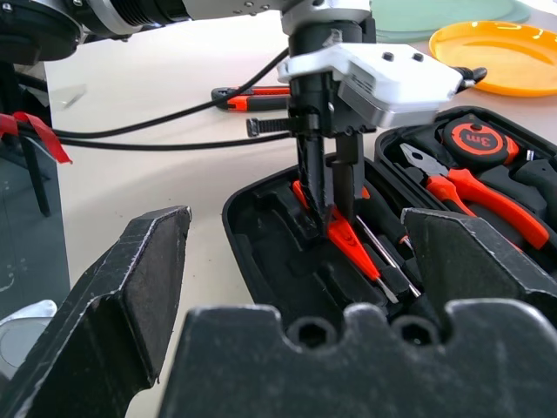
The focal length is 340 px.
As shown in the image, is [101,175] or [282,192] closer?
[282,192]

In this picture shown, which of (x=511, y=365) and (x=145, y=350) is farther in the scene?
(x=145, y=350)

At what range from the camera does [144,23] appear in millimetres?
246

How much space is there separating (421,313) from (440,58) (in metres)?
0.381

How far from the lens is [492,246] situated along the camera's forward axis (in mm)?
67

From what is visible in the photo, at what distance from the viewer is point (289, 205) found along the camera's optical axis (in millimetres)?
273

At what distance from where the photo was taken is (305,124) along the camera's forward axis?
212 mm

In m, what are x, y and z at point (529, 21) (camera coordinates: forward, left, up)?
(0.537, -0.393, 0.288)

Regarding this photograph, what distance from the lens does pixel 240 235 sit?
0.834 ft

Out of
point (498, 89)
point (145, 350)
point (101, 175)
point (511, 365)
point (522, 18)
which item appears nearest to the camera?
point (511, 365)

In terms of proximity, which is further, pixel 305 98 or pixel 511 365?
pixel 305 98

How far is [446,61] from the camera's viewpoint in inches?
17.87

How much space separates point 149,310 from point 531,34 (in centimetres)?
59.8

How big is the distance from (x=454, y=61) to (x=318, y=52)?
35.4cm

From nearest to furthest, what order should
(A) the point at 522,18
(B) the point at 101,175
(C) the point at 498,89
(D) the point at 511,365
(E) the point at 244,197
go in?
(D) the point at 511,365
(E) the point at 244,197
(B) the point at 101,175
(C) the point at 498,89
(A) the point at 522,18

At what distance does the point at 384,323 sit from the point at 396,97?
0.410 ft

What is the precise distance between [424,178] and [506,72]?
258 mm

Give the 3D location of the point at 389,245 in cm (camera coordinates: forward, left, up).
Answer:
(24.7, -8.1, -2.8)

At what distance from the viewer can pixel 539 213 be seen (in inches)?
10.01

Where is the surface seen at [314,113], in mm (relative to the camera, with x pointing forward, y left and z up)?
(208, -23, 56)

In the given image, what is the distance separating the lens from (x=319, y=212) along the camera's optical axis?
24.1cm

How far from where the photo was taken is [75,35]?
247mm

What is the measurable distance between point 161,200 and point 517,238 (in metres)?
0.287
